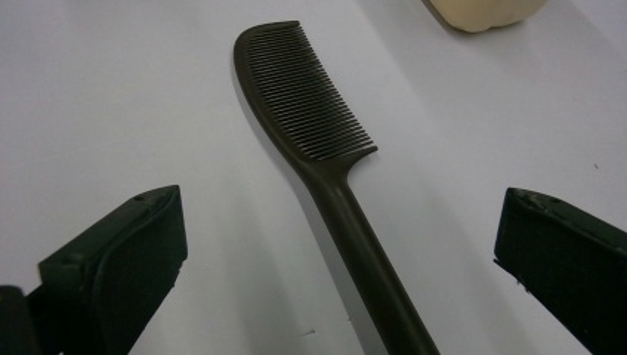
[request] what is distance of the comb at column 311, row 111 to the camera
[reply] 17.6 centimetres
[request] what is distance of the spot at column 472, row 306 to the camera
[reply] 15.3 centimetres
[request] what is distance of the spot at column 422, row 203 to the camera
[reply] 17.1 centimetres
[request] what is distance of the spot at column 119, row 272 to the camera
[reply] 5.9 centimetres
